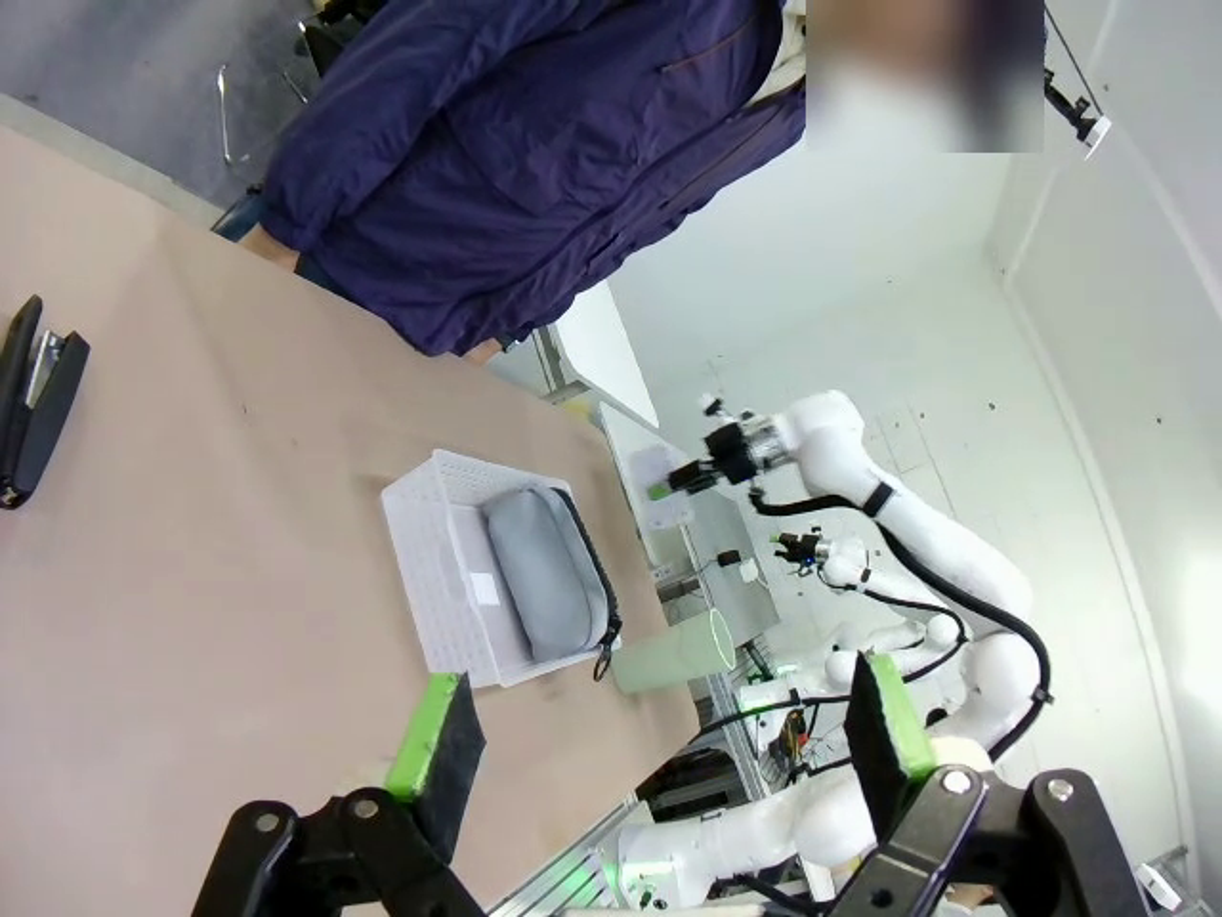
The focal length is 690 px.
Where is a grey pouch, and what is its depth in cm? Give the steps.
Location: (558, 583)
Edges: (522, 492), (583, 651)
Span in pixels = sqrt((583 - 522)**2 + (651 - 492)**2) = 170 px
True span ~ 17.8 cm
Depth = focal length * true span / span in pixels = 690 * 17.8 / 170 = 72.2 cm
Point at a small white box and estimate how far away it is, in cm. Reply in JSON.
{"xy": [461, 600], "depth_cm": 55.6}
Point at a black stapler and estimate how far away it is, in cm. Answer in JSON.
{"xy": [41, 371], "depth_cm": 29.5}
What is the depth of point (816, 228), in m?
2.791
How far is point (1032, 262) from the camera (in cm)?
263.3
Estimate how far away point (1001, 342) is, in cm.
309.2
